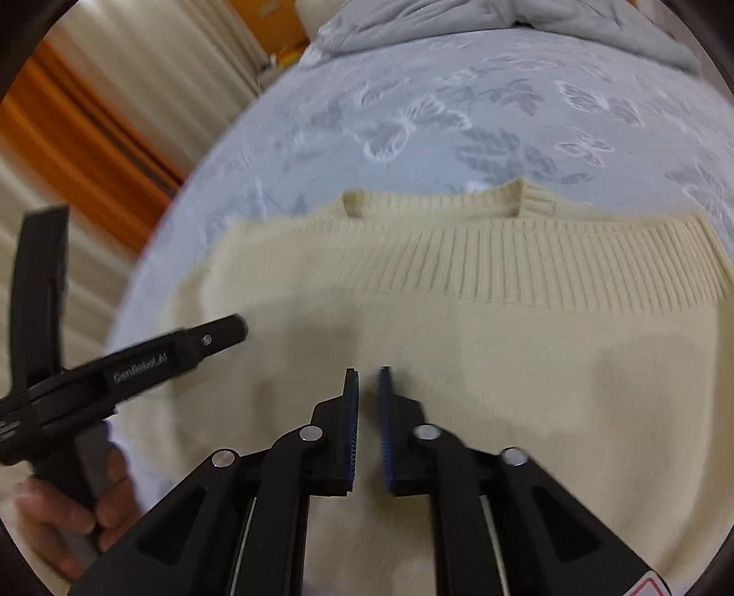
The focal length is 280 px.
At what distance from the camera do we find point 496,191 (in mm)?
178

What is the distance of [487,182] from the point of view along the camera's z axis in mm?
199

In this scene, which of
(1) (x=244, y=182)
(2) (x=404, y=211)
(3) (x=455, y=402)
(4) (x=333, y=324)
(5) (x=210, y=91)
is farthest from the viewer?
(5) (x=210, y=91)

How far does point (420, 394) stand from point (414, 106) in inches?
13.73

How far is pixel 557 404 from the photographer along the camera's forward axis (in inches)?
3.91

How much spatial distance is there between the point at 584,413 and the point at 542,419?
0.070 feet

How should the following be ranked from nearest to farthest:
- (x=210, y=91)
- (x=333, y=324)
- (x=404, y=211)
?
(x=333, y=324)
(x=404, y=211)
(x=210, y=91)

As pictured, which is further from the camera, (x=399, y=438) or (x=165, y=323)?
(x=165, y=323)

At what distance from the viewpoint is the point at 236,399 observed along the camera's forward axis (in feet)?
0.538

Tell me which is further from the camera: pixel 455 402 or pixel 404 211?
pixel 404 211

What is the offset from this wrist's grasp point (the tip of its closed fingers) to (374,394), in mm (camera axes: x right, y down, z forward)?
(0, 4, 1)

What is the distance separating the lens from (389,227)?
192 mm

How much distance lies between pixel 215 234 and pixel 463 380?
357 millimetres

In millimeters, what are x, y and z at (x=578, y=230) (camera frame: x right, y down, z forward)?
(129, -49, 136)

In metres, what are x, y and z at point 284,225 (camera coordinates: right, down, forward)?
(-0.076, -0.072, 0.229)

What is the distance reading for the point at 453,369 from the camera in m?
0.124

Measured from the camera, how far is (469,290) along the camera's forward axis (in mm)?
141

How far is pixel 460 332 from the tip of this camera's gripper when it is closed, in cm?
4.9

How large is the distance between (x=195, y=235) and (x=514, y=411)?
17.77 inches

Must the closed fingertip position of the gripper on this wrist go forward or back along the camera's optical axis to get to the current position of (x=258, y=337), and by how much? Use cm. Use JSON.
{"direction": "forward", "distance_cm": 4.7}

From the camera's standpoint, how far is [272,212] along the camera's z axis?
0.293 meters

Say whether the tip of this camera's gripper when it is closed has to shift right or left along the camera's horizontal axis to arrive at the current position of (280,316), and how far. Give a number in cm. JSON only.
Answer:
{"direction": "left", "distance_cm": 6.0}

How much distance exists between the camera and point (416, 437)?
77 millimetres

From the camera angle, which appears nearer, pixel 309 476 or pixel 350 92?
pixel 309 476

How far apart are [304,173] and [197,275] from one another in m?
0.171

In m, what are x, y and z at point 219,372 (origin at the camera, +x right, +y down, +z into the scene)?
(-0.109, 0.045, 0.177)
